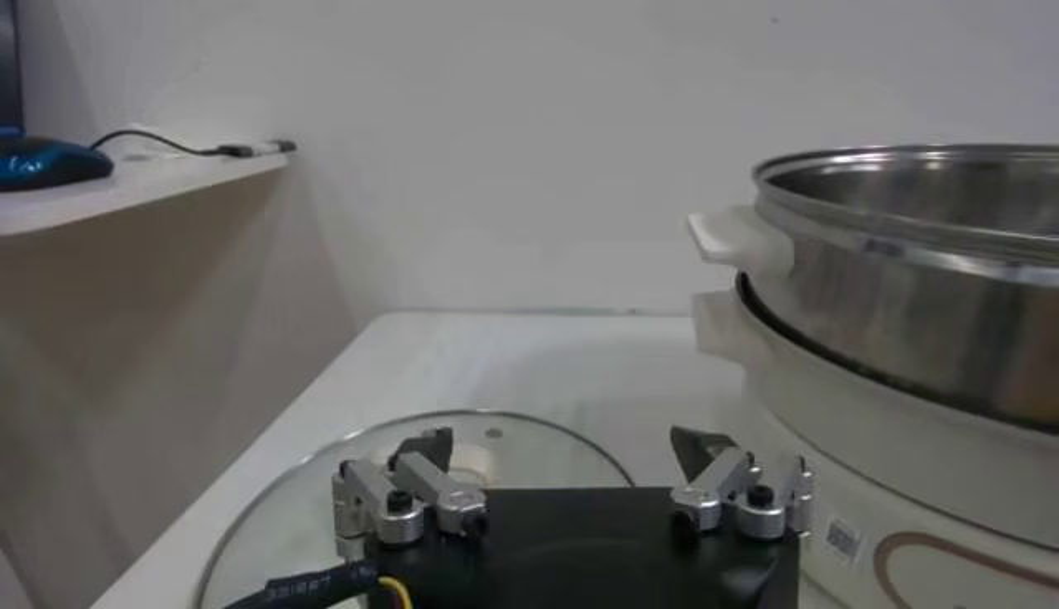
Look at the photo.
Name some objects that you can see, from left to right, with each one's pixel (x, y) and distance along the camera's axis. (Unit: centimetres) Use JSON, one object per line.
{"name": "blue computer mouse", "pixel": [28, 163], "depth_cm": 43.2}
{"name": "glass pot lid", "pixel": [288, 528], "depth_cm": 37.0}
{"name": "white electric cooker", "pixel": [920, 503], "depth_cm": 25.1}
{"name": "stainless steel steamer pot", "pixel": [930, 272], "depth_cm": 21.3}

